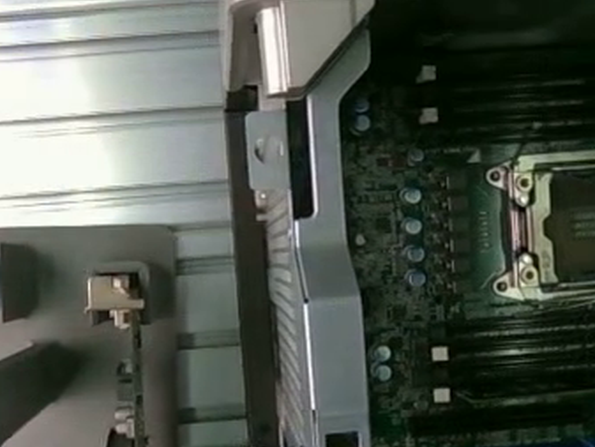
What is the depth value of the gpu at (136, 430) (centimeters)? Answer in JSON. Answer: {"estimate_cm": 28.4}
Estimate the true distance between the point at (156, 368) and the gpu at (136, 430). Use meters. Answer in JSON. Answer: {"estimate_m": 0.073}
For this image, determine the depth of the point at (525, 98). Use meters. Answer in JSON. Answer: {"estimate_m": 0.364}
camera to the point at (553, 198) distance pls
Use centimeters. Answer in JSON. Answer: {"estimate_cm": 36.3}
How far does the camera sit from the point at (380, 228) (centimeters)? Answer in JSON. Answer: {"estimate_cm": 35.5}
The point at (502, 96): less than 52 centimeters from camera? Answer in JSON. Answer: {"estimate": true}
